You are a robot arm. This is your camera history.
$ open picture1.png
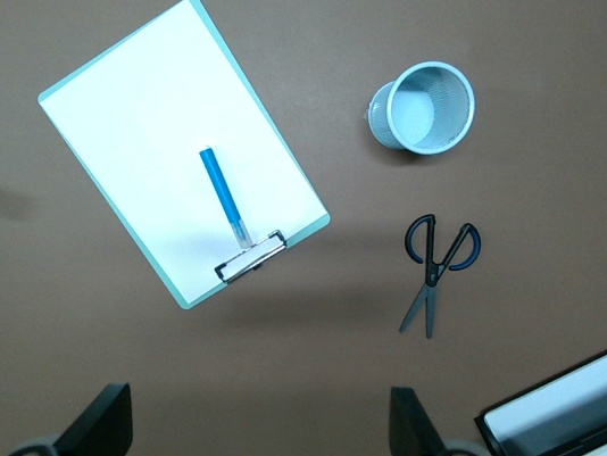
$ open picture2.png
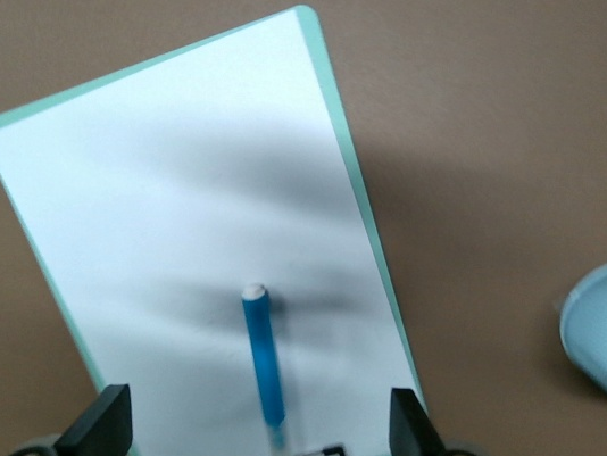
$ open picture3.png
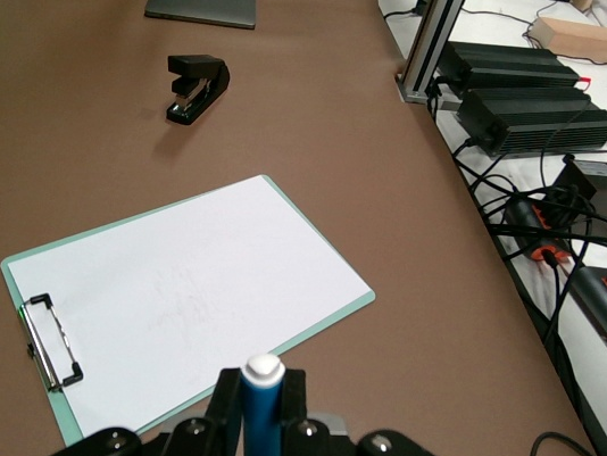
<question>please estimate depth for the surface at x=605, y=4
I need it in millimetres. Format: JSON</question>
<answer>{"result_mm": 1787}</answer>
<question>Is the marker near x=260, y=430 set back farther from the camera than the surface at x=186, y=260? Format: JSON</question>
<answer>{"result": false}</answer>
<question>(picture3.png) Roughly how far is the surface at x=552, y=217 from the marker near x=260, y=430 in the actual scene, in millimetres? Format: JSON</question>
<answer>{"result_mm": 539}</answer>
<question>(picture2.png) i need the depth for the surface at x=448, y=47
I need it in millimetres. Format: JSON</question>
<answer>{"result_mm": 255}</answer>
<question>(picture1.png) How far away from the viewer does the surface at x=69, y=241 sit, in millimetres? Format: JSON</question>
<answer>{"result_mm": 536}</answer>
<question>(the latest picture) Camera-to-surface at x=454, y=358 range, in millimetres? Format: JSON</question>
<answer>{"result_mm": 434}</answer>
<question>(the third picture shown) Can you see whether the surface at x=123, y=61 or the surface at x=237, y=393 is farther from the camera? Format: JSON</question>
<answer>{"result": "surface at x=123, y=61"}</answer>
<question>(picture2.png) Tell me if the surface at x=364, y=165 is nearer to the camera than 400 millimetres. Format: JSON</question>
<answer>{"result": true}</answer>
